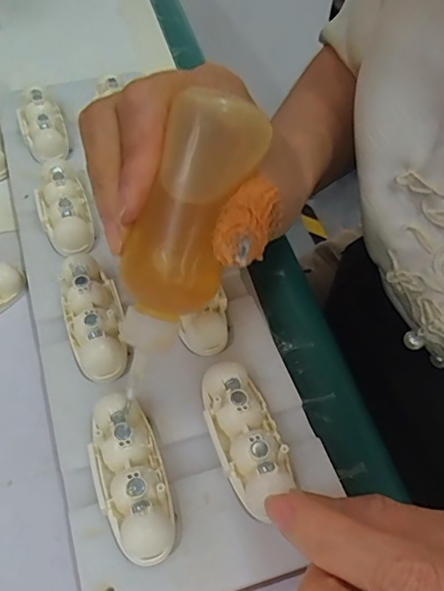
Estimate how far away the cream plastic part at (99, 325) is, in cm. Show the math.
Endpoints: (82, 253), (105, 381)
Real size ~ 5.7 cm
Size in pixels = sqrt((105 - 82)**2 + (381 - 253)**2) = 130 px
Focal length ~ 530 px
Distance from the camera = focal length * real size / size in pixels = 530 * 5.7 / 130 = 23.2 cm
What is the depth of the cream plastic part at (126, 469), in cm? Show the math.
Endpoints: (108, 394), (152, 565)
Real size ~ 6.3 cm
Size in pixels = sqrt((152 - 108)**2 + (565 - 394)**2) = 177 px
Distance from the camera = focal length * real size / size in pixels = 530 * 6.3 / 177 = 18.9 cm
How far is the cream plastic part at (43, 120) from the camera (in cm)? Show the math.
Endpoints: (33, 87), (51, 160)
Real size ~ 4.4 cm
Size in pixels = sqrt((51 - 33)**2 + (160 - 87)**2) = 75 px
Distance from the camera = focal length * real size / size in pixels = 530 * 4.4 / 75 = 31.1 cm
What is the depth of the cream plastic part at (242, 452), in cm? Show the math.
Endpoints: (210, 367), (274, 494)
Real size ~ 5.4 cm
Size in pixels = sqrt((274 - 210)**2 + (494 - 367)**2) = 142 px
Distance from the camera = focal length * real size / size in pixels = 530 * 5.4 / 142 = 20.2 cm
